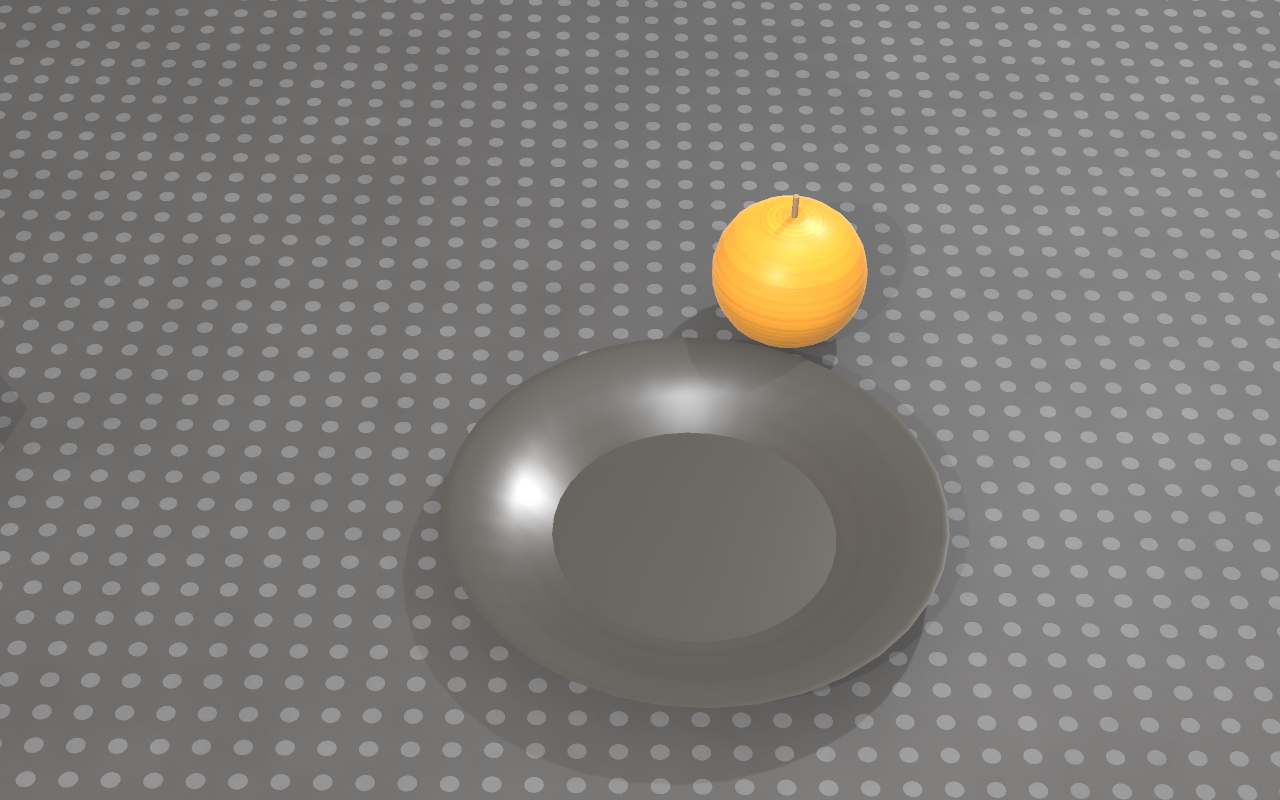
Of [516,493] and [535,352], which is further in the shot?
[535,352]

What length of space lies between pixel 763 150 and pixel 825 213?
128mm

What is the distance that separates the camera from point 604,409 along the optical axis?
862mm

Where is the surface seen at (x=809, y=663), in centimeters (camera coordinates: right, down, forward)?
(5.9, 9.1, 76.7)

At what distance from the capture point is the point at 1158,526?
32.98 inches

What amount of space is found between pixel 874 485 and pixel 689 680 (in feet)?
0.396

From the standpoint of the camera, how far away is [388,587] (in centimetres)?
80.7

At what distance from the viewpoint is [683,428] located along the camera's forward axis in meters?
0.863

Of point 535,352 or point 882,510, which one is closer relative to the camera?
point 882,510

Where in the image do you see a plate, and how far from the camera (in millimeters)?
(695, 522), 828 millimeters

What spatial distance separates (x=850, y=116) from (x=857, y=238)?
0.151 m

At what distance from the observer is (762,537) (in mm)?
824

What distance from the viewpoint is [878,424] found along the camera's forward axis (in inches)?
33.51

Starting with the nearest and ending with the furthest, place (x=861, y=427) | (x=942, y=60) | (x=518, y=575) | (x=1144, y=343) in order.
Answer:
(x=518, y=575) < (x=861, y=427) < (x=1144, y=343) < (x=942, y=60)

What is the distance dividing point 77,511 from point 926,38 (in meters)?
0.475

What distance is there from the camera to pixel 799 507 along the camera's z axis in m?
0.835

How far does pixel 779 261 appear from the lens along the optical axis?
865 mm

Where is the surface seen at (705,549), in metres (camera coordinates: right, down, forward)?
(0.024, 0.055, 0.819)
